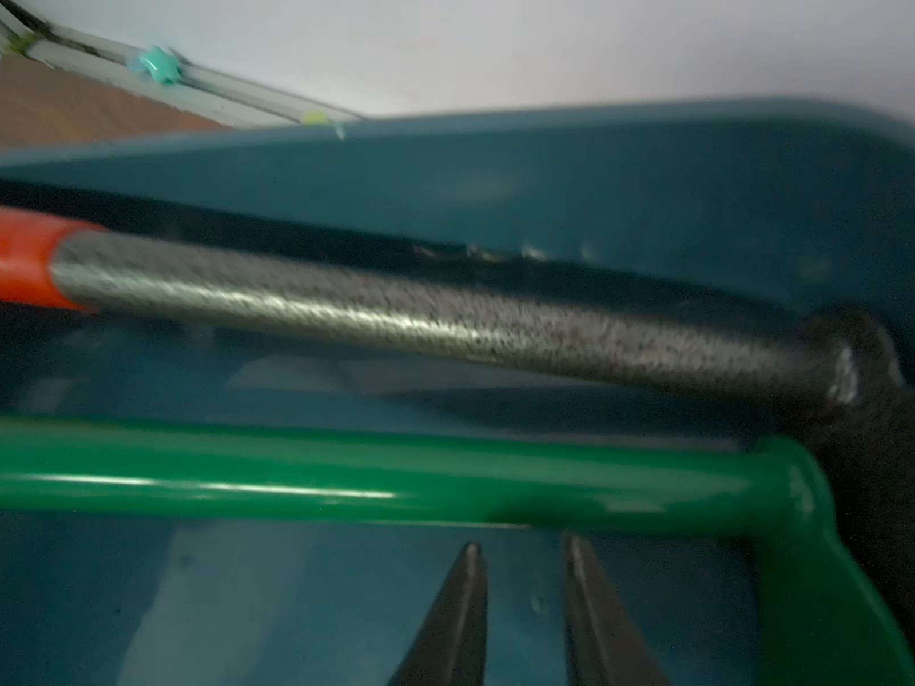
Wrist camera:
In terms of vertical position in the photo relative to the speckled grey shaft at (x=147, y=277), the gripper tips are further down.
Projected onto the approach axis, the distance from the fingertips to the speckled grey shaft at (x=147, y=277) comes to 0.04 m.
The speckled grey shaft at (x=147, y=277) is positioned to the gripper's left.
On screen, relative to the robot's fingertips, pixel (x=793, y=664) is lower.
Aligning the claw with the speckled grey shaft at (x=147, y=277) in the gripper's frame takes 0.10 m to the left and 0.06 m up.
